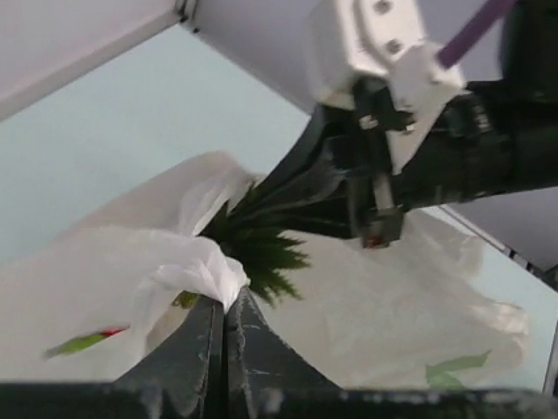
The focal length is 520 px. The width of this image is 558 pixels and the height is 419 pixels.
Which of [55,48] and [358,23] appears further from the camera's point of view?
[55,48]

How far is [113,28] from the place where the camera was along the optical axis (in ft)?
2.414

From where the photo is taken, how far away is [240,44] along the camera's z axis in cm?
87.8

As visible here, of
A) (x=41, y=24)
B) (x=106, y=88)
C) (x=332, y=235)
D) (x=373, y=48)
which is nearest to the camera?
(x=373, y=48)

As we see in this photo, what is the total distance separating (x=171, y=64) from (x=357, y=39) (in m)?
0.600

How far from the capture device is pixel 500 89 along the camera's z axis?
27.1cm

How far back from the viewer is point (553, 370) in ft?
2.195

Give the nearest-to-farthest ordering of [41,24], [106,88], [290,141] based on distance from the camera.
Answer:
[41,24] → [106,88] → [290,141]

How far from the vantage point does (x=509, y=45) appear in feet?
0.796

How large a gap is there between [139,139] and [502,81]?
18.72 inches

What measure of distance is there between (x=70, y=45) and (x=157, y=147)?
0.609ft

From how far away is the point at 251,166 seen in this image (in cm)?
68.7

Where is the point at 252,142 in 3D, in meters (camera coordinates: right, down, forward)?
(-0.037, -0.091, 0.715)

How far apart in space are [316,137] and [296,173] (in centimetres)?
2.6

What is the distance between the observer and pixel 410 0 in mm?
215

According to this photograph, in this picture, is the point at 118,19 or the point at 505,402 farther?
the point at 118,19

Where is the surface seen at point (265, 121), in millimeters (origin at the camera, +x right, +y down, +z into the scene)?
(-20, -126, 753)

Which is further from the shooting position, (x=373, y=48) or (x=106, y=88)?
(x=106, y=88)

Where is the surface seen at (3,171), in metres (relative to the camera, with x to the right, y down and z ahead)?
(-0.299, -0.041, 0.538)

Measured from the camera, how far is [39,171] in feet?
1.824

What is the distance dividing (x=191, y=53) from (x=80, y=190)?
321 millimetres

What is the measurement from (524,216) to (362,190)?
656mm

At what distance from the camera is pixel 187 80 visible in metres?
0.745
